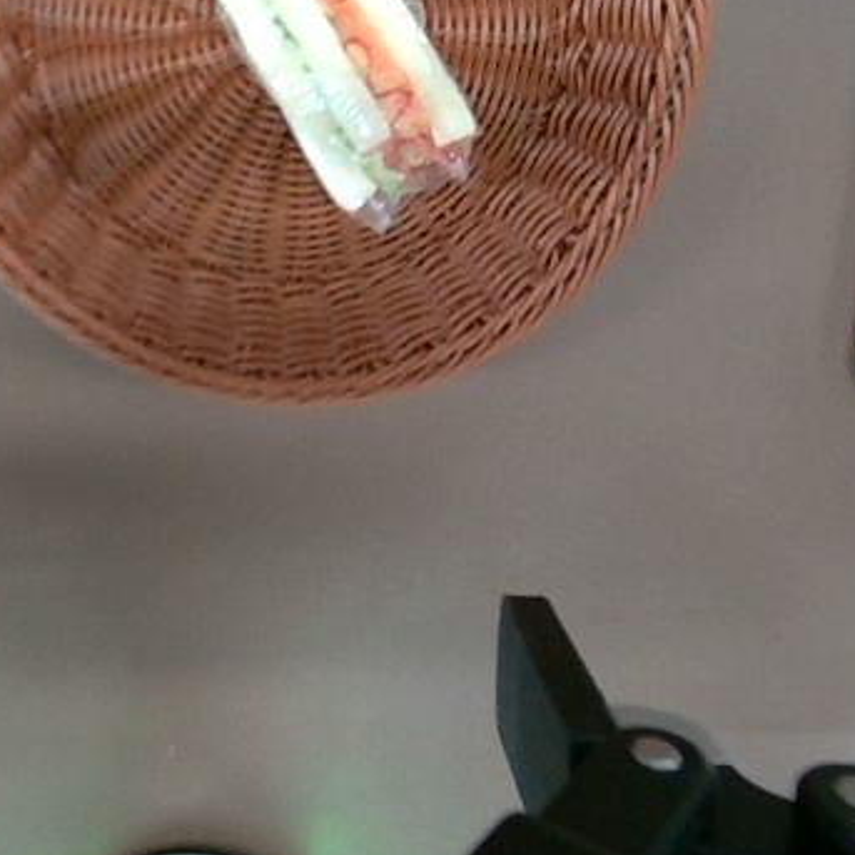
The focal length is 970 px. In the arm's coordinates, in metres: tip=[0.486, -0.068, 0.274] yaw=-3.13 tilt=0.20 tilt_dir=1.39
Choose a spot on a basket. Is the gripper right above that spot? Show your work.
Basket: pixel (95, 135)
Spot straight below the gripper: (283, 199)
Error right in the image ≈ -0.078 m
Error up in the image ≈ 0.028 m
Image right, in the arm's axes = (cos(yaw), sin(yaw)) = (cos(-3.13), sin(-3.13)) = (-1.000, -0.012)
Image up, in the arm's axes = (-sin(yaw), cos(yaw)) = (0.012, -1.000)
Move = error right × image right + error up × image up = -0.078 × (-1.000, -0.012) + 0.028 × (0.012, -1.000) = (0.078, -0.027) m
Target = tip + move = (0.486, -0.068) + (0.078, -0.027) = (0.564, -0.095) m
Distance to move = √(0.078² + (-0.027)²) = 0.083 m
Lined up (within 0.02 m)? 0.083 ≥ 0.02, so no
